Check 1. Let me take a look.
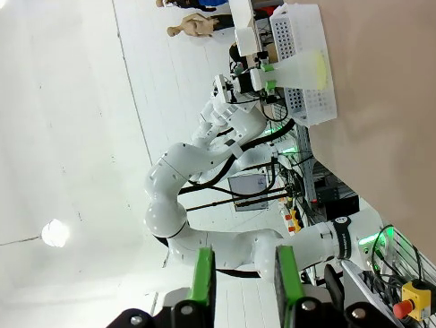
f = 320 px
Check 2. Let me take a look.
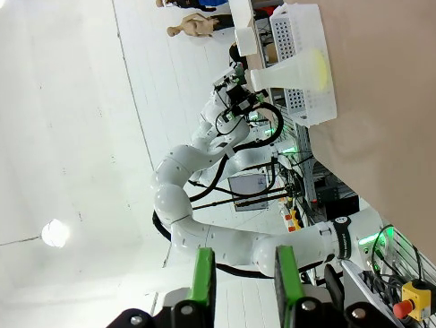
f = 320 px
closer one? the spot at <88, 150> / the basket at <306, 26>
The basket at <306, 26>.
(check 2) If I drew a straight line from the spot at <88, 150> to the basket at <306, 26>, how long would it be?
14.6 ft.
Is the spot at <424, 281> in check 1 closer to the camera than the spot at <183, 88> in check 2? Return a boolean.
True
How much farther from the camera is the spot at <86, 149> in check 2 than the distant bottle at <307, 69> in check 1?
12.7 ft.
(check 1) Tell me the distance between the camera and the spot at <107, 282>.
13.0 ft.
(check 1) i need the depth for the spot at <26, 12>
12.7 ft.
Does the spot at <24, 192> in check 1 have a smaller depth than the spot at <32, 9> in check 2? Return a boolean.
False
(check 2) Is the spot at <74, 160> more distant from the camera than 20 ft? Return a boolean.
False
